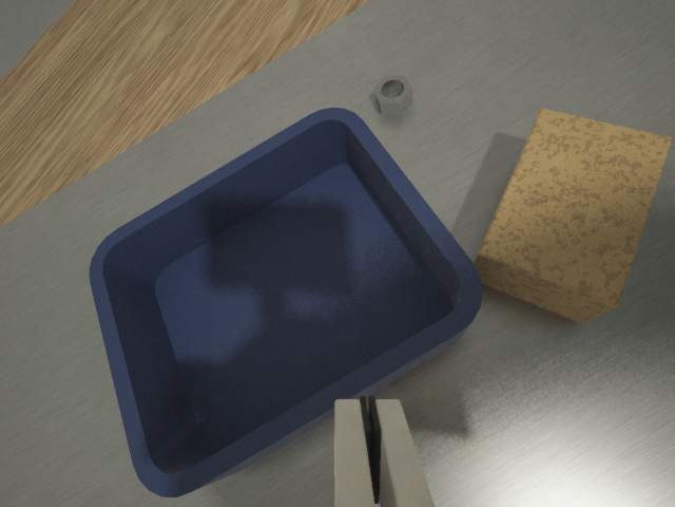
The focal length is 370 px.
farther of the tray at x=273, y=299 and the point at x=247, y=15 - The point at x=247, y=15.
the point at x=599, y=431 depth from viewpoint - 5.5 inches.
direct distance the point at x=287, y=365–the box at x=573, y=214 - 5.3 inches.
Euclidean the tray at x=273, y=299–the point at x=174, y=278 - 2.4 inches.
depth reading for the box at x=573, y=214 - 5.4 inches.
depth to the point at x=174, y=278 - 7.8 inches.
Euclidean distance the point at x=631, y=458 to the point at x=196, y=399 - 7.0 inches.
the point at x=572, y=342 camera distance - 6.0 inches.
